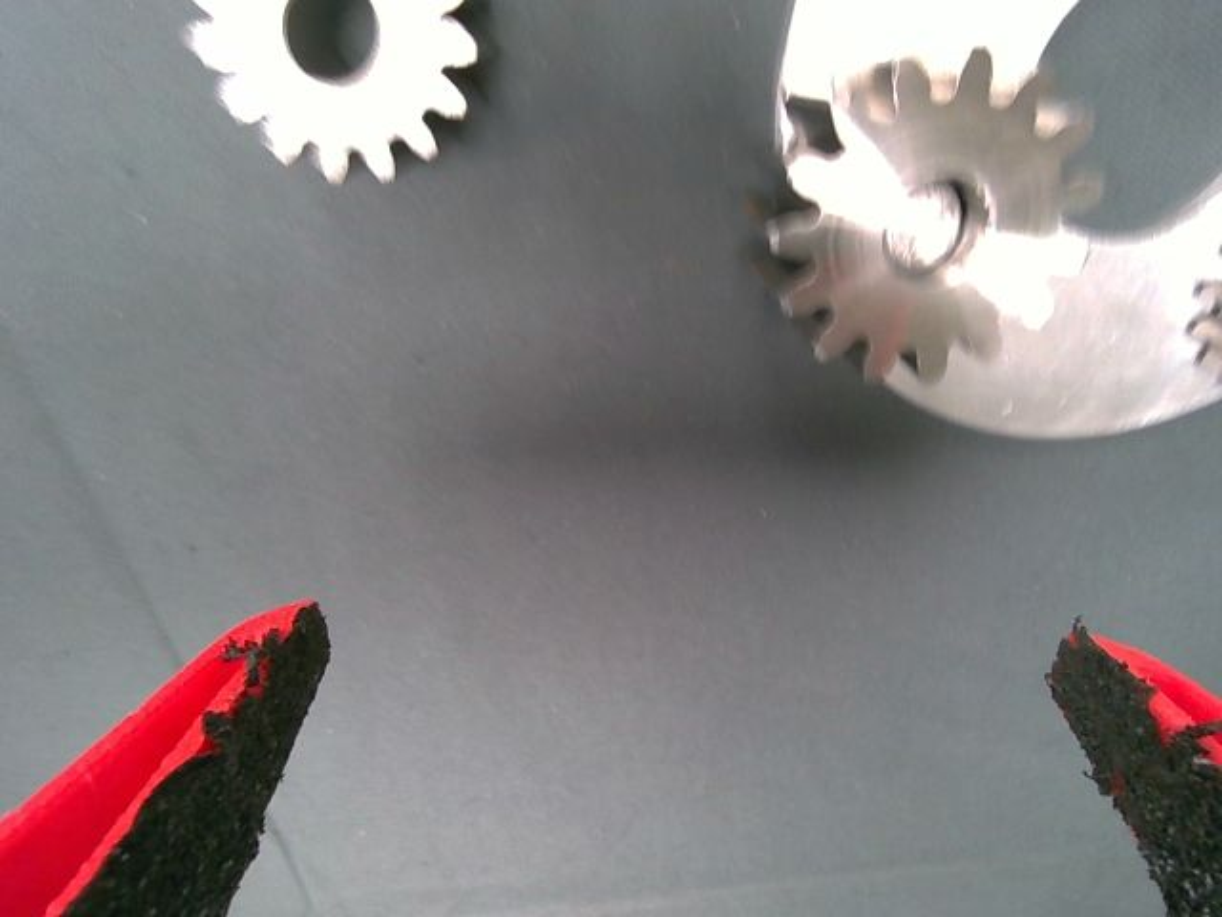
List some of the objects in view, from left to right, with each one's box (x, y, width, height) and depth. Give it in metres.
- silver metal gear: [185, 0, 292, 183], 0.117 m
- silver metal gear: [768, 48, 332, 332], 0.112 m
- curved metal plate: [779, 0, 443, 437], 0.162 m

